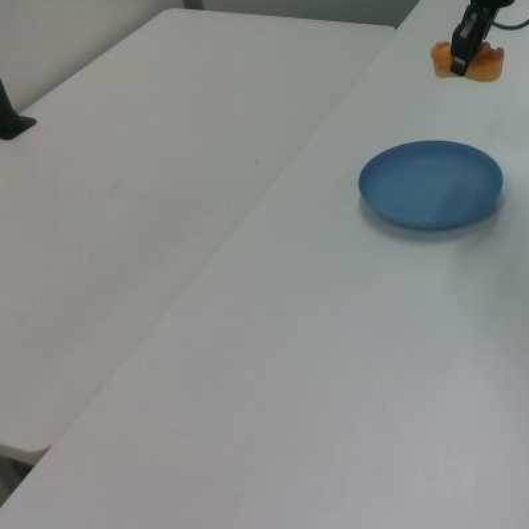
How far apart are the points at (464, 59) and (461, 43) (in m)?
0.052
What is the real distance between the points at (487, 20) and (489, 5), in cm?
3.3
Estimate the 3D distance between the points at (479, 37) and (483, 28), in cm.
1.5
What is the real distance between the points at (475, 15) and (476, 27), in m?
0.018
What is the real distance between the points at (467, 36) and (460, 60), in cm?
7.9
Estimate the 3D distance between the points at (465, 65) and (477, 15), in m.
0.097
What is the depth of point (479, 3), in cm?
105.2
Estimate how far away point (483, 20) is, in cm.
108.1
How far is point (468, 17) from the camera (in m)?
1.070
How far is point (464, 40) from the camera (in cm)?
106.8
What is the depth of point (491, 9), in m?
1.098
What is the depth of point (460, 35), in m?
1.062
